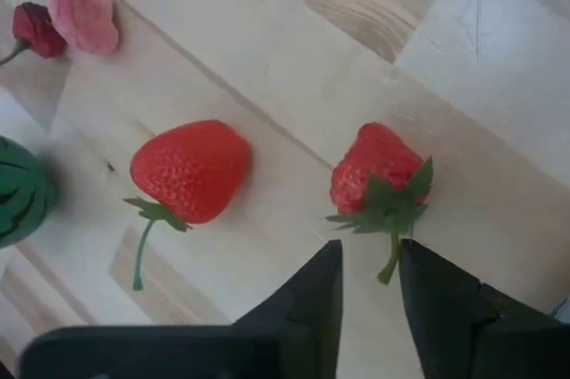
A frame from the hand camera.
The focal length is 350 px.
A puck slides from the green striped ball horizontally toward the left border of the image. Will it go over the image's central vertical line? no
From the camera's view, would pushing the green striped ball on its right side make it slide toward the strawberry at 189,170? no
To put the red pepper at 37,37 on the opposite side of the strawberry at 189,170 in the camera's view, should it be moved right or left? right
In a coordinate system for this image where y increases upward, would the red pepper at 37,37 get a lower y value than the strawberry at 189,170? no
